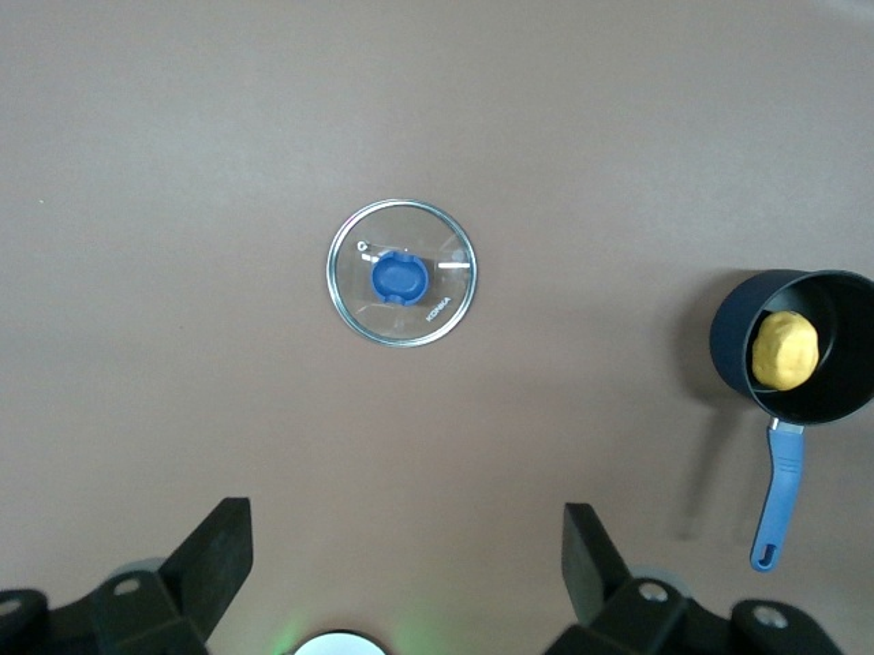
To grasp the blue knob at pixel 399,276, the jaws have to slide left.
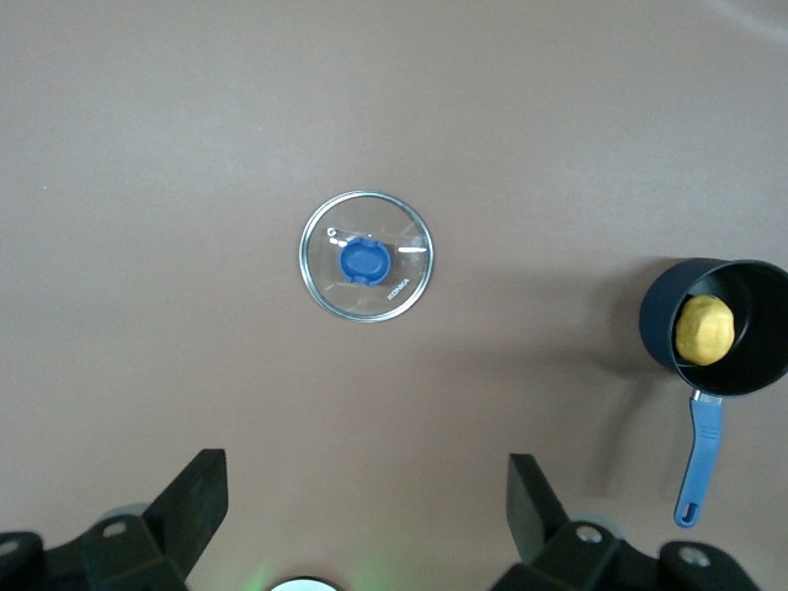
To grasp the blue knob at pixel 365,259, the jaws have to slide left.
